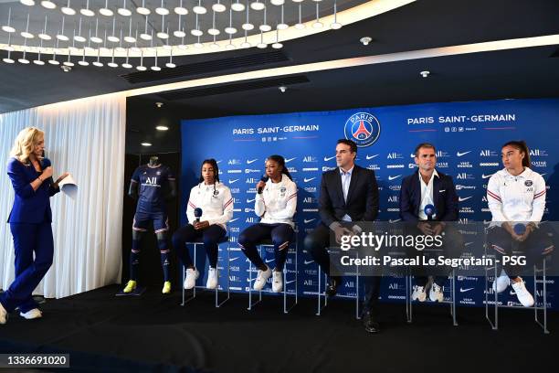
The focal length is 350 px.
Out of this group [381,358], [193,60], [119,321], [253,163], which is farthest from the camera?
[253,163]

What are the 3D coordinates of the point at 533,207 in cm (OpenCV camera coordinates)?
(224, 19, 311)

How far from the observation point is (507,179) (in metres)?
3.19

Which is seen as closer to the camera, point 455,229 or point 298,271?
point 455,229

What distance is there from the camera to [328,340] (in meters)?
2.62

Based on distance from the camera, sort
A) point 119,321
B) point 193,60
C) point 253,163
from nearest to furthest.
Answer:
point 119,321, point 193,60, point 253,163

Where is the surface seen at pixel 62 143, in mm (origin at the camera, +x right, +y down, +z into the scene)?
(-3072, -614, 5004)

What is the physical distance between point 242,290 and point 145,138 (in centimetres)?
311

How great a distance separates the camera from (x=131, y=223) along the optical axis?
529 cm

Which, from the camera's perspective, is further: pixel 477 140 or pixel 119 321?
pixel 477 140

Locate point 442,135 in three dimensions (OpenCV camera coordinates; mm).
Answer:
(1824, -567, 3953)

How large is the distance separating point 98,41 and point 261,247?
8.99 ft

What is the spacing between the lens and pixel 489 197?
10.6 feet

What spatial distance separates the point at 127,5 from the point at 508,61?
11.8 feet

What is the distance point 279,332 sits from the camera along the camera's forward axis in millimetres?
2809

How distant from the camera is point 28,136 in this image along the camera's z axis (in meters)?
3.16

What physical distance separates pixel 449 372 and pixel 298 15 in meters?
2.87

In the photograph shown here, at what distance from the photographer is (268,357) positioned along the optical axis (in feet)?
7.57

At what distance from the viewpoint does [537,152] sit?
375cm

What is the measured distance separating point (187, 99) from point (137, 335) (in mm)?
3139

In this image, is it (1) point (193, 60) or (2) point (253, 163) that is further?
(2) point (253, 163)

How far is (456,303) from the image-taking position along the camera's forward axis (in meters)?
3.75

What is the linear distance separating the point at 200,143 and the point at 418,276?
3171mm
